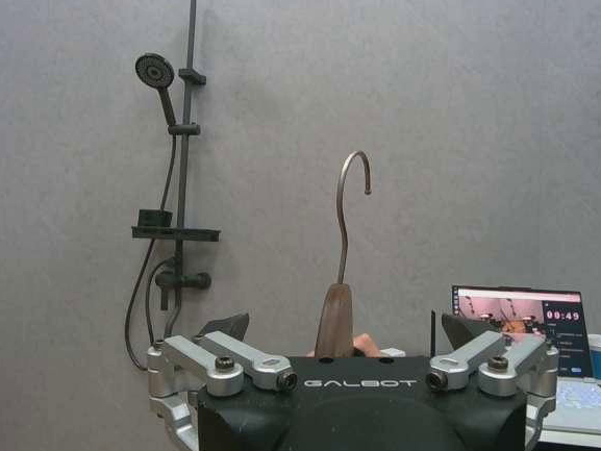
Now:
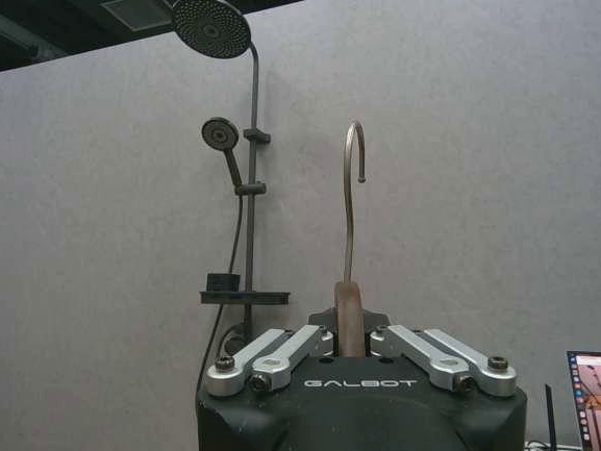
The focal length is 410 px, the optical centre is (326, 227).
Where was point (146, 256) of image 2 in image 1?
[72, 190]
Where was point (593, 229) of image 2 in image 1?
[484, 188]
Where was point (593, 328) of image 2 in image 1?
[475, 269]
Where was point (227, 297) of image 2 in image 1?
[159, 232]
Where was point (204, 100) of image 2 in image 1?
[136, 32]
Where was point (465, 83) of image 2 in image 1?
[393, 47]
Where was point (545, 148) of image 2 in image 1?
[455, 114]
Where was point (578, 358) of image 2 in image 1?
[459, 291]
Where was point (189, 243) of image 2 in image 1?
[118, 179]
